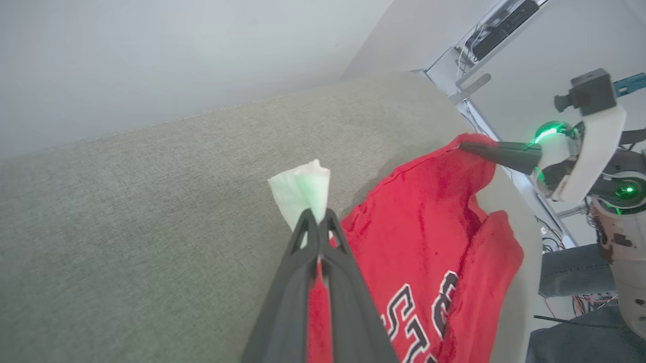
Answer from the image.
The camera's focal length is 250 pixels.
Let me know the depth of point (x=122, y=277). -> Close to 142 millimeters.
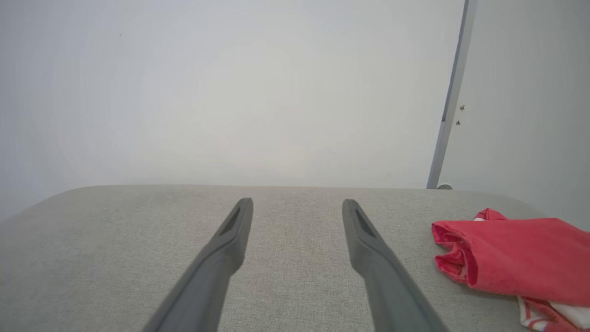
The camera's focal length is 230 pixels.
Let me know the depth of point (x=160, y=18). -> Close to 491 millimeters.
